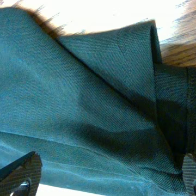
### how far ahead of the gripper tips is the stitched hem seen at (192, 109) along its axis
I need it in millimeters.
31

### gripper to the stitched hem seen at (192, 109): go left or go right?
right

